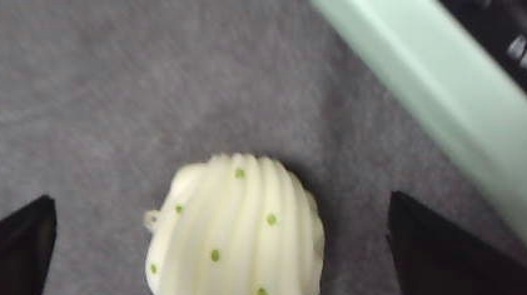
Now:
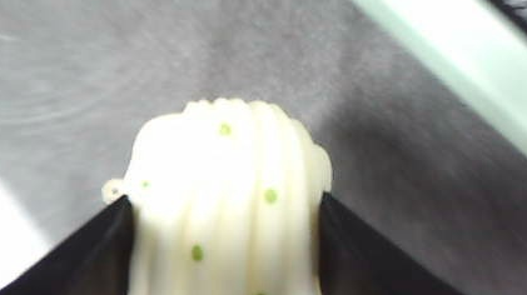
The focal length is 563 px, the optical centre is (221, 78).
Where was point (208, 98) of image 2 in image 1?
[170, 125]
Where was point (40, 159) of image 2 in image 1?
out of view
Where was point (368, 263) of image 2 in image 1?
on the gripper
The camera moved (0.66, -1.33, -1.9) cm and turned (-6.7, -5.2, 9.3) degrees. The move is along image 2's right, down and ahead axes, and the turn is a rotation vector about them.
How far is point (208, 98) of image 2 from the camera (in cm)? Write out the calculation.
Match in image 1: (170, 125)
Lens distortion: small
With the camera's turn undone = (170, 125) rotated by (6.7, 5.2, -9.3) degrees = (224, 63)
Shift in y = 63 − 98 = -35 px
Pixels from centre = 63 − 78 = -15 px
Depth = (focal length × move down − pixels from centre × move ahead) ÷ shift = (563 × (-1.33) − (-15) × (-1.9)) ÷ (-35) = (-748.79 − 28.5) ÷ (-35) = -777.29 ÷ (-35) = 22.2 cm
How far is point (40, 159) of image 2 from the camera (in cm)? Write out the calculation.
Match in image 1: out of view, so can't triangulate
Estimated depth ≈ 23.3 cm
